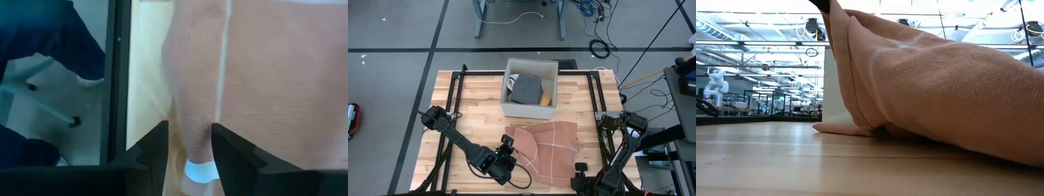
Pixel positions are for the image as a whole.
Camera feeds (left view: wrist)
Is the towel seen at column 261, row 81 less than 20 centimeters from the gripper's fingertips? (yes/no)
Yes

